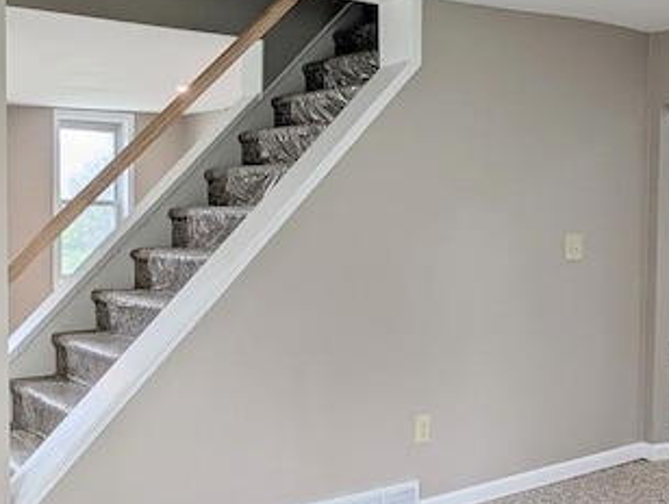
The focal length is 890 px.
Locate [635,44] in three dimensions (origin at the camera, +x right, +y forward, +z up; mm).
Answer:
(1512, 4860, 1061)

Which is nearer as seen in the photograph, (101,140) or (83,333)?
(83,333)

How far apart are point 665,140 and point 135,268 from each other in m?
2.86

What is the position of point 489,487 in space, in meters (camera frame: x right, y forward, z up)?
(0.70, 4.25, -1.09)

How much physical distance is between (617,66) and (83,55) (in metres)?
2.92

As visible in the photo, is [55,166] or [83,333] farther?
[55,166]

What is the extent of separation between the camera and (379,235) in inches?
150

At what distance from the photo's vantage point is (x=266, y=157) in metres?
4.50

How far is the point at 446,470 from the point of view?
13.4 ft

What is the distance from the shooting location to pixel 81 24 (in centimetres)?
427

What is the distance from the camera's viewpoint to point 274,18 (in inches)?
162

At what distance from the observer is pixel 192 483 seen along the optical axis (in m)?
3.23

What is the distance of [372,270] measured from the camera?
3.80 metres

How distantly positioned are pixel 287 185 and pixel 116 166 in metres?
0.79

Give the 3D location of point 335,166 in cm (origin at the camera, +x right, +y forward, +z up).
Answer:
(0, 367, 35)

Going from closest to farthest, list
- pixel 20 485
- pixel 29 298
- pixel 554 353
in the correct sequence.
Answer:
1. pixel 20 485
2. pixel 554 353
3. pixel 29 298

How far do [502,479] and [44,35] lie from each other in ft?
10.5

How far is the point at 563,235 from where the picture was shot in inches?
179

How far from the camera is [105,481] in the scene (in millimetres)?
2985

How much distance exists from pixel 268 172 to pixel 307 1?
1.18 m

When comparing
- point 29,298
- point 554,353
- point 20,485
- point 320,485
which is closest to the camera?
point 20,485

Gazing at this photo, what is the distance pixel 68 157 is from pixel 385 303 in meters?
4.79

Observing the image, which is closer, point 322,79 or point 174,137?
point 322,79
